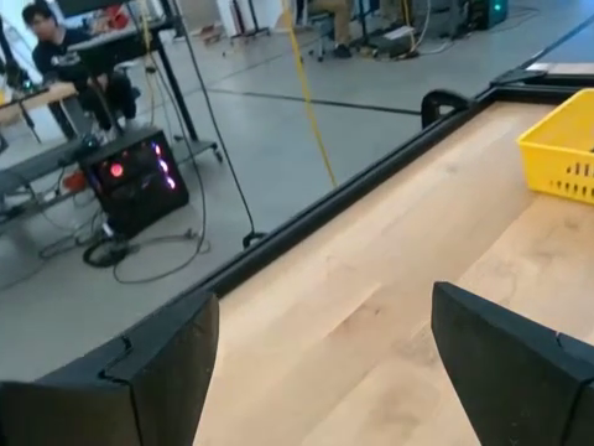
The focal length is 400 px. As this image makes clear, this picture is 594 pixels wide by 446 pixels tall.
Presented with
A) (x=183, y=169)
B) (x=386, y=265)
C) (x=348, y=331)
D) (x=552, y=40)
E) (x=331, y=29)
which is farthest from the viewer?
(x=331, y=29)

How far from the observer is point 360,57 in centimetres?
448.2

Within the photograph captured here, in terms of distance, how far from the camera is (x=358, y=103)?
3.349m

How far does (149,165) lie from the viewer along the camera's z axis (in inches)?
96.65

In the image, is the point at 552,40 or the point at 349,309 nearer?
the point at 349,309

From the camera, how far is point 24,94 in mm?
2198

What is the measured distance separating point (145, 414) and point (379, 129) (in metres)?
2.909

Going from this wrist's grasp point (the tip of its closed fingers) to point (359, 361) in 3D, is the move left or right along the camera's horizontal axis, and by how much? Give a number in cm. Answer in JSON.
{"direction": "right", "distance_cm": 3.9}

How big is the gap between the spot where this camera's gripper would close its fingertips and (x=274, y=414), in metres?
0.199

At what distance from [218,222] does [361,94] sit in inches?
75.95

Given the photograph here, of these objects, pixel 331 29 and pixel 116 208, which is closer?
pixel 116 208

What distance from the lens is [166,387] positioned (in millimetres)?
70

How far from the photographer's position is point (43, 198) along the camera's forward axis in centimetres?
258.7

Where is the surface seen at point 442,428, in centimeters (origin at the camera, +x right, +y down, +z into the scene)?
(8.8, 12.4, 24.1)

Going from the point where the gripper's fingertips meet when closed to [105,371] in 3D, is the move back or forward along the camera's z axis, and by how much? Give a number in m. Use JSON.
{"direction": "back", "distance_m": 0.049}

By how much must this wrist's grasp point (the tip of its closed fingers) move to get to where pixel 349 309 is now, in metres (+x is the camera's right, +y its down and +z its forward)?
(0.037, 0.053, 0.230)

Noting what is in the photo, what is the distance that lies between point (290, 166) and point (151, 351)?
2.618m

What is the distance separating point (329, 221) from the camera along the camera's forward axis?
45.9 cm

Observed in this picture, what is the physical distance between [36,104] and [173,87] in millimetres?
992

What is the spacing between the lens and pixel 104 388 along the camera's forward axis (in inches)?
2.15

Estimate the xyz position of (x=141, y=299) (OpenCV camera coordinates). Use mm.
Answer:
(-730, 357, 1853)

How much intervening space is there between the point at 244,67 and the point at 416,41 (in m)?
2.153

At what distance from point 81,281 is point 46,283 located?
0.815 ft

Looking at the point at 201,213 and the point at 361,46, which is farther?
the point at 361,46

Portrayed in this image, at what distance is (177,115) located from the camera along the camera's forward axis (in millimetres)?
3330

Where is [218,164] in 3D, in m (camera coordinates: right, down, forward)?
(-0.588, -0.438, 2.979)

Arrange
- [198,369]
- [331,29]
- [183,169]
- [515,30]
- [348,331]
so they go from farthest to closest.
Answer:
[331,29] → [515,30] → [183,169] → [348,331] → [198,369]
